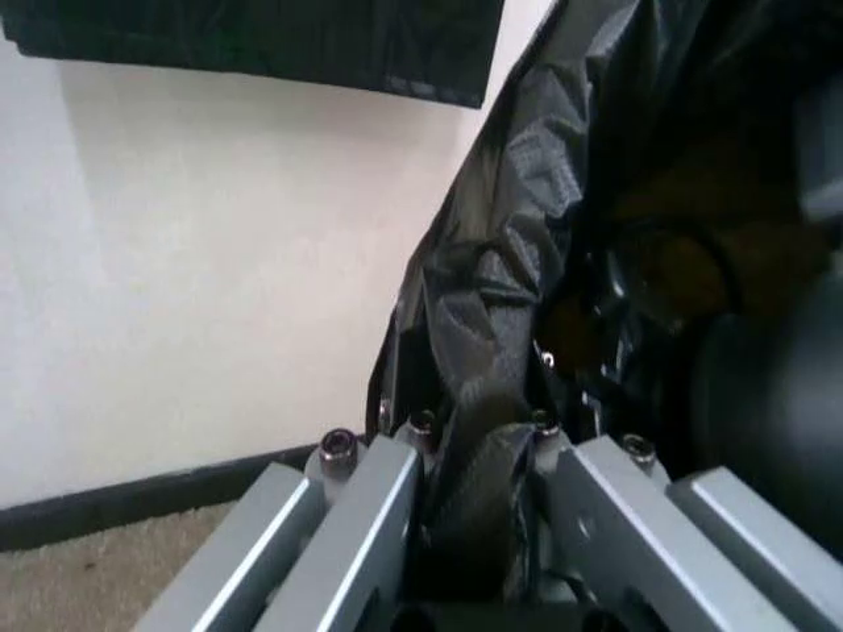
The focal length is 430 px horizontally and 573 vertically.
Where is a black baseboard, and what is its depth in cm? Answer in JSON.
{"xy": [69, 516], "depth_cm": 45.6}
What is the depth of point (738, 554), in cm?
6.8
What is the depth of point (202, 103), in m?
0.318
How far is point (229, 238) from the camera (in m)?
0.378
